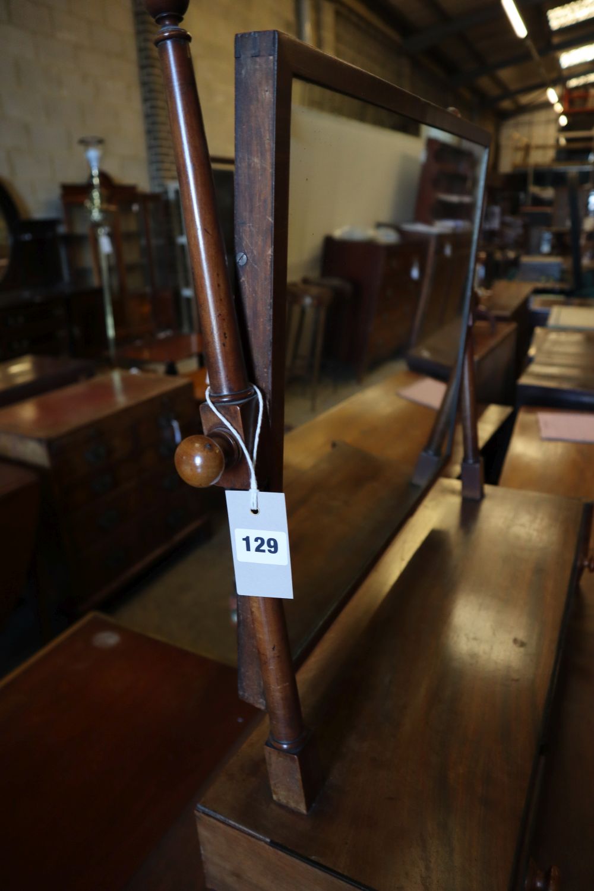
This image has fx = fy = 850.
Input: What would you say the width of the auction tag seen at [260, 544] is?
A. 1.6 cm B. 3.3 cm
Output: B
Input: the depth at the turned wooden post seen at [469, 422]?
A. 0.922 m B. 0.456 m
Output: A
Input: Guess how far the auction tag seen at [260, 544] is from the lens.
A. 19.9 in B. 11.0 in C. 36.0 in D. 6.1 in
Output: A
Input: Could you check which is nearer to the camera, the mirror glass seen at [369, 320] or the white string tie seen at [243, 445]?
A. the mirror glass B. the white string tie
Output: B
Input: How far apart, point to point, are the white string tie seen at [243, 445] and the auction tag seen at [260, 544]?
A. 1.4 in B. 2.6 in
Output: B
